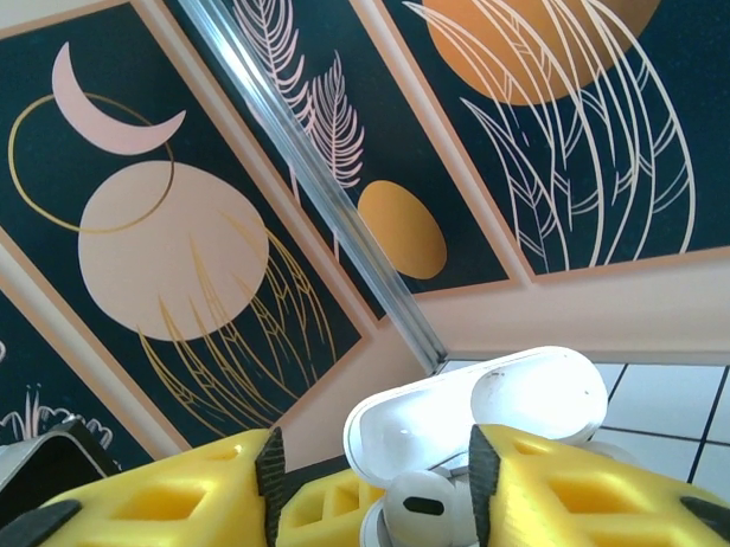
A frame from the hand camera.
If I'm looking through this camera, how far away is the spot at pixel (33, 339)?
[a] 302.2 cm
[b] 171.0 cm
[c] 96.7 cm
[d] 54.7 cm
d
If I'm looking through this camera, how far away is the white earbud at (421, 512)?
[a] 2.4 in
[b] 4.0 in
b
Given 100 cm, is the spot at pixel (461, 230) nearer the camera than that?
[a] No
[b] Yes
b
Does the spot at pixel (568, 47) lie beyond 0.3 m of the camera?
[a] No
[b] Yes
b
